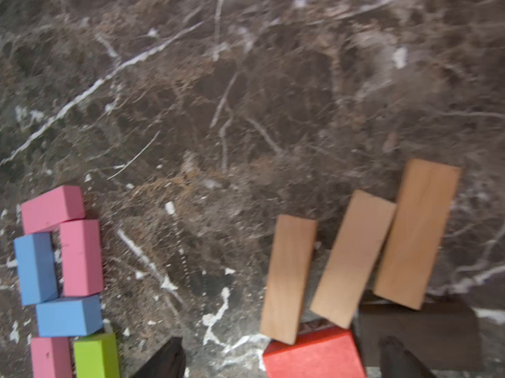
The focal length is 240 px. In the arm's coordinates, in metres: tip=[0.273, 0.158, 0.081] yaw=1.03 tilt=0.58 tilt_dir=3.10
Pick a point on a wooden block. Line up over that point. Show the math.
Wooden block: at (288, 277)
Where the gripper would land: (309, 306)
Gap right in the picture ≈ -0.014 m
Gap up in the picture ≈ 0.015 m
Picture right, in the arm's axes = (cos(yaw), sin(yaw)) = (cos(1.03), sin(1.03)) = (0.515, 0.857)
Picture up, in the arm's axes = (-sin(yaw), cos(yaw)) = (-0.857, 0.515)
Move = gap right · picture right + gap up · picture up = -0.014 · (0.515, 0.857) + 0.015 · (-0.857, 0.515) = (-0.020, -0.004) m
Target = tip + move = (0.273, 0.158) + (-0.020, -0.004) = (0.253, 0.154) m
Distance to move = √((-0.020)² + (-0.004)²) = 0.02040 m
Lined up to begin with (within 0.02 m)? 0.02040 ≥ 0.02, so no
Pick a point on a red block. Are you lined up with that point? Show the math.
Red block: at (312, 366)
Where the gripper would land: (309, 306)
Gap right in the picture ≈ 0.001 m
Gap up in the picture ≈ -0.035 m
Picture right, in the arm's axes = (cos(yaw), sin(yaw)) = (cos(1.03), sin(1.03)) = (0.515, 0.857)
Picture up, in the arm's axes = (-sin(yaw), cos(yaw)) = (-0.857, 0.515)
Move = gap right · picture right + gap up · picture up = 0.001 · (0.515, 0.857) + (-0.035) · (-0.857, 0.515) = (0.031, -0.017) m
Target = tip + move = (0.273, 0.158) + (0.031, -0.017) = (0.304, 0.141) m
Distance to move = √(0.031² + (-0.017)²) = 0.035 m
Lined up (within 0.02 m)? 0.035 ≥ 0.02, so no
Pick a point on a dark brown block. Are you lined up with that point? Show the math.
Dark brown block: at (433, 337)
Where the gripper would land: (309, 306)
Gap right in the picture ≈ 0.068 m
Gap up in the picture ≈ -0.010 m
Picture right, in the arm's axes = (cos(yaw), sin(yaw)) = (cos(1.03), sin(1.03)) = (0.515, 0.857)
Picture up, in the arm's axes = (-sin(yaw), cos(yaw)) = (-0.857, 0.515)
Move = gap right · picture right + gap up · picture up = 0.068 · (0.515, 0.857) + (-0.010) · (-0.857, 0.515) = (0.044, 0.053) m
Target = tip + move = (0.273, 0.158) + (0.044, 0.053) = (0.317, 0.211) m
Distance to move = √(0.044² + 0.053²) = 0.069 m
Lined up (within 0.02 m)? 0.069 ≥ 0.02, so no
